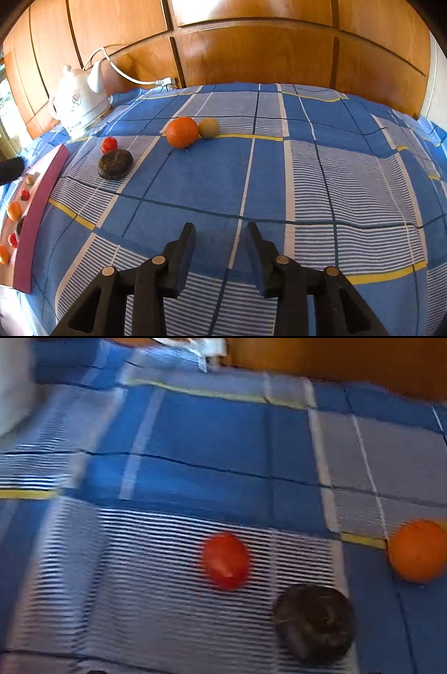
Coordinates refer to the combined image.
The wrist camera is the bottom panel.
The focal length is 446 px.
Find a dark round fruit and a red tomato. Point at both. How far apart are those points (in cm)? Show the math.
Dark round fruit: at (314, 621), depth ~ 20.6 cm
Red tomato: at (225, 561), depth ~ 22.9 cm
Offset in the image plane ~ 5.0 cm
Depth offset = 22.9 - 20.6 = 2.3 cm
Total distance = sqrt(offset in the image plane**2 + depth offset**2) = sqrt(5.0**2 + 2.3**2) = 5.5 cm
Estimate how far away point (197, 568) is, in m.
0.246
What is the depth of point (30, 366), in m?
0.304
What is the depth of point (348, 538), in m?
0.280
